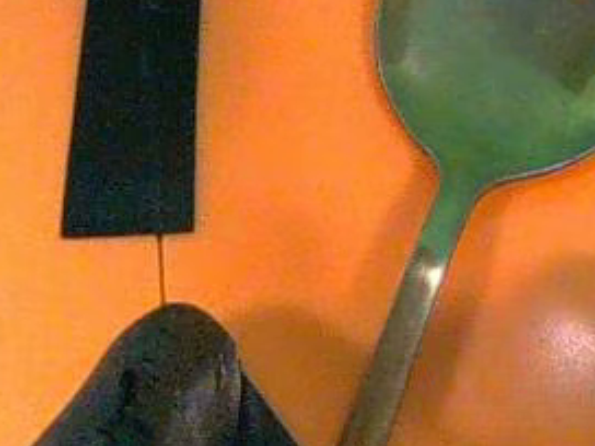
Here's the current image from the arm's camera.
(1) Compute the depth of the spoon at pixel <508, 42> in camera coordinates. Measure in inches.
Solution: 4.5 in
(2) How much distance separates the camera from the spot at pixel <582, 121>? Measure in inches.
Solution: 4.4 in
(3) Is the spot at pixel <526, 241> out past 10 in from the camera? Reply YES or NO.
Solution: NO
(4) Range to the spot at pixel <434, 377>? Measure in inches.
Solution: 4.2 in
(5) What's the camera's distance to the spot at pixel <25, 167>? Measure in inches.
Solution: 5.0 in
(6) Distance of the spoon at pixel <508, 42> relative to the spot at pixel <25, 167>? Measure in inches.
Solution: 2.7 in
